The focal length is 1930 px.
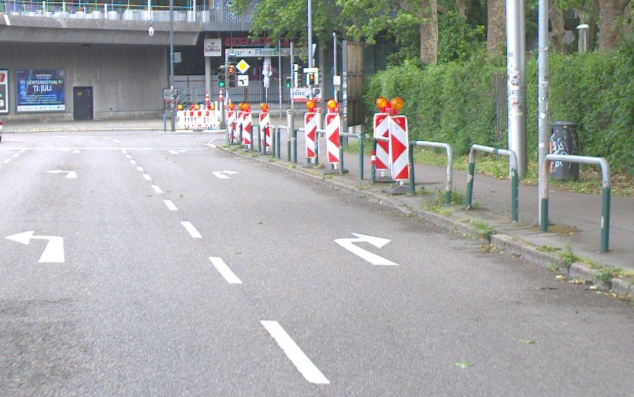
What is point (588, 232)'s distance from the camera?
71.2 feet

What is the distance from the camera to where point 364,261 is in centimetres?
1909

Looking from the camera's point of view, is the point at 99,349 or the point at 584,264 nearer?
the point at 99,349

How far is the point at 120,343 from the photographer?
12202 mm

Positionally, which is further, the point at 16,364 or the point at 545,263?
the point at 545,263

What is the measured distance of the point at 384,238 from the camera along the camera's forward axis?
2285 cm

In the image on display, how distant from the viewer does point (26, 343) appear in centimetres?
1228

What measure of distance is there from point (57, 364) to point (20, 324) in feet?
6.51

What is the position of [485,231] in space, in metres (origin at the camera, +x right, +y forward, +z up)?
(2.03, 23.29, -0.40)

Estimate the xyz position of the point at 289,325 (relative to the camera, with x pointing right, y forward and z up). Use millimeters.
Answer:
(-191, 13378, -872)

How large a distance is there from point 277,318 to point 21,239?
8503mm

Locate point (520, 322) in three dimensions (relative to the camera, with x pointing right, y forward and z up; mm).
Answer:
(1457, 13956, -883)

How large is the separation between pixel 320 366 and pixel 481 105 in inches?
1396

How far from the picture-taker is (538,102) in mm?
34636

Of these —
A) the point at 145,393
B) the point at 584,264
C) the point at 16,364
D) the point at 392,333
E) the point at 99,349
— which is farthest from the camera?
the point at 584,264

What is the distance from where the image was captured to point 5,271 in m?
17.5

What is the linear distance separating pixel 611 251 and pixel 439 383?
8653mm

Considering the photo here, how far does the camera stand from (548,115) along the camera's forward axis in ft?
130

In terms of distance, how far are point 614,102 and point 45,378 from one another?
2508cm

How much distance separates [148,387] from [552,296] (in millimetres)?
6280

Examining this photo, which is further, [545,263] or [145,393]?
[545,263]

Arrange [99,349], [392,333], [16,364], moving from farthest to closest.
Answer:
[392,333], [99,349], [16,364]

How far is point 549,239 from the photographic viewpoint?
70.8 feet
